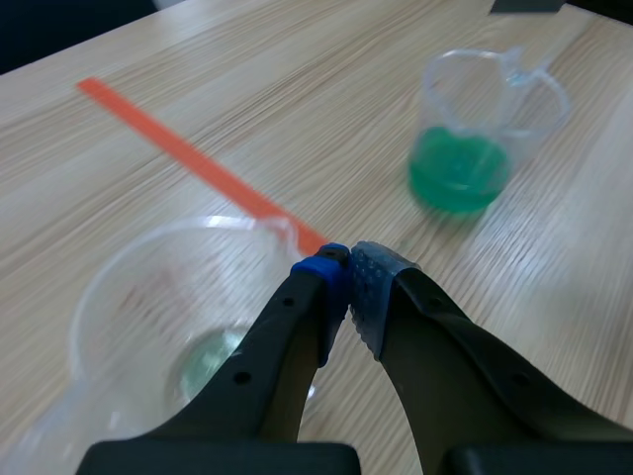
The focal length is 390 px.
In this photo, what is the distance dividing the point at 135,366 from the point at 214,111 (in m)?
0.24

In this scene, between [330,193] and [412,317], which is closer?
[412,317]

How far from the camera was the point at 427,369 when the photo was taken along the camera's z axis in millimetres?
84

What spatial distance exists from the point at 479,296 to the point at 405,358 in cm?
18.8

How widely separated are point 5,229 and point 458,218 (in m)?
0.33

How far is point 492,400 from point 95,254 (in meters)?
0.28

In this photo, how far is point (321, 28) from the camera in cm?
45.9

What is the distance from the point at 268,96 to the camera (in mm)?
377

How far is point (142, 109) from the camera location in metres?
0.36

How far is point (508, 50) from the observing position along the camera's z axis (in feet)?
1.47

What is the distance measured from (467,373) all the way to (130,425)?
0.660 feet

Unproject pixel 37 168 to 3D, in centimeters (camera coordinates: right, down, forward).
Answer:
(-22.8, -6.2, 31.1)

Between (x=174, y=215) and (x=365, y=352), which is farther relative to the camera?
(x=174, y=215)

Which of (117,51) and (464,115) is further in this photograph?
(117,51)

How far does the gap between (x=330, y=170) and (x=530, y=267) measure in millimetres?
168

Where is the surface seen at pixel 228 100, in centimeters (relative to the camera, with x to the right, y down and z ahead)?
(-8.7, -13.8, 37.1)

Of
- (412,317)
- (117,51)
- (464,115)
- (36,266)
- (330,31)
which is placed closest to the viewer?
(412,317)

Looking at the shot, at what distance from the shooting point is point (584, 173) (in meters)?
0.34

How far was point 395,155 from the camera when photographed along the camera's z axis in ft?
1.10

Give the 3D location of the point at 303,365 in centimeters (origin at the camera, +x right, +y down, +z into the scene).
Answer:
(-0.4, 2.7, 8.7)

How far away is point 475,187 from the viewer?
0.28 m

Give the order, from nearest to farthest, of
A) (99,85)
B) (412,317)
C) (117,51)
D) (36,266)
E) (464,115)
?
(412,317) < (36,266) < (464,115) < (99,85) < (117,51)

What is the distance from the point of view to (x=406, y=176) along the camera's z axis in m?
0.32
